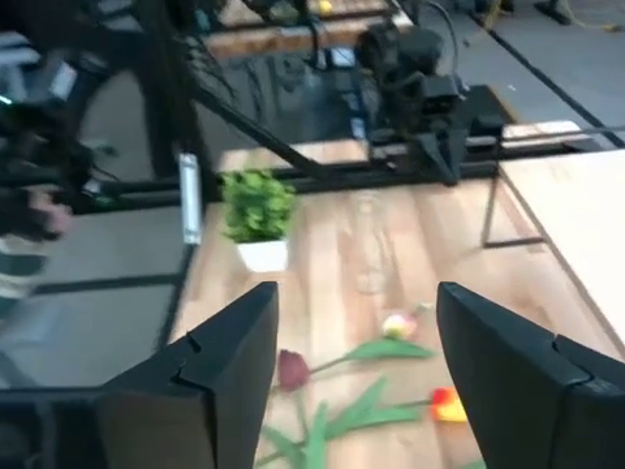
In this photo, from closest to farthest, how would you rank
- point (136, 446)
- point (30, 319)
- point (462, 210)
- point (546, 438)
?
1. point (136, 446)
2. point (546, 438)
3. point (462, 210)
4. point (30, 319)

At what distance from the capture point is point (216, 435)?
6.4 cm

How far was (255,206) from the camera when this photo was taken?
553mm

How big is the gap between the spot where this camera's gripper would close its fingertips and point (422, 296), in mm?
497

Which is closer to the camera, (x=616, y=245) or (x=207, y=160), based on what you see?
(x=616, y=245)

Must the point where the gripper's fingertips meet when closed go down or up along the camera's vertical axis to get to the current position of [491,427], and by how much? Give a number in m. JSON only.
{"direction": "down", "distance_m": 0.019}

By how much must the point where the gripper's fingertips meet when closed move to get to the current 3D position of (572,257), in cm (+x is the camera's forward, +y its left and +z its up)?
(31.1, -25.1, -0.6)

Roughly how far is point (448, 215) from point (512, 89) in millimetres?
2658

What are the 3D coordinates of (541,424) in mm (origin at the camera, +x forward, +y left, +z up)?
(64, -35, -29)

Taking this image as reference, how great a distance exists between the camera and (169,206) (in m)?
0.805

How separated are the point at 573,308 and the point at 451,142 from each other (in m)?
0.270

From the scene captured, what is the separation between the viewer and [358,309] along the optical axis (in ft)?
1.891

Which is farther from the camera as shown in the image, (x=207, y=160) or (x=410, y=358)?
(x=207, y=160)

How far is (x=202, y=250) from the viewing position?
2.300ft

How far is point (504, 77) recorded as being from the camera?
3.033m

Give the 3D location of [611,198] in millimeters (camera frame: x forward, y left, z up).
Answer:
(475, -347, 41)

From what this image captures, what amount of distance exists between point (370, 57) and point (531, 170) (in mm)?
396

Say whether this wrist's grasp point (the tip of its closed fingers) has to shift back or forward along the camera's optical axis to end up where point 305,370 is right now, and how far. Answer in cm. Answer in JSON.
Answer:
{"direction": "forward", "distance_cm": 38.2}

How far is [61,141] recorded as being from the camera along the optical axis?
716mm

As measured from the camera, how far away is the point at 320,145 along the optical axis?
2.984 ft

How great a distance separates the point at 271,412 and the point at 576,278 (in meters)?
0.352

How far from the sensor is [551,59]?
3.179m

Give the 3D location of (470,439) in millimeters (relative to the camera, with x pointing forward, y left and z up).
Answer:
(435, -165, -214)

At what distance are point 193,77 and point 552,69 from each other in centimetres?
324.0

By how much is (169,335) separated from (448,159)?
1.434 ft

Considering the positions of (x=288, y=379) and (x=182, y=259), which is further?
(x=182, y=259)

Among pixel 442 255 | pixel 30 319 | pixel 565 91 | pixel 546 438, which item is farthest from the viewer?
pixel 565 91
